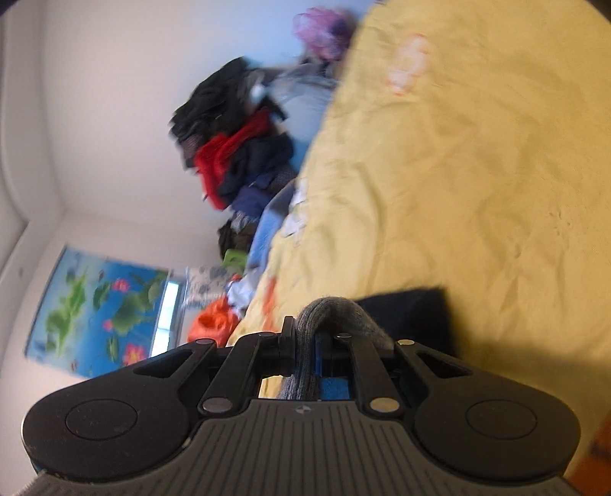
<question>If you measured from the camera, would the yellow bedspread @ <477, 171> or the garment @ <412, 308> be closer?</question>
<answer>The yellow bedspread.</answer>
<question>i need the depth for point <175, 226>
(Unit: m) No need to be exact.</question>
<answer>Approx. 2.8 meters.</answer>
<question>Can you estimate how far the garment @ <412, 308> is from the yellow bedspread @ <477, 171> (m)? No need to be exact.</question>
<answer>Approx. 0.1 meters.</answer>
<question>How do point <298, 271> and point <99, 123> compare, which is closer to the camera?</question>
<answer>Point <298, 271>.</answer>
<question>Point <236, 36> is it farther from camera than point <161, 92>?</question>
<answer>No.</answer>
<question>Am I right that point <438, 67> is closer to the camera than point <88, 256>, or not?</question>
<answer>Yes.</answer>
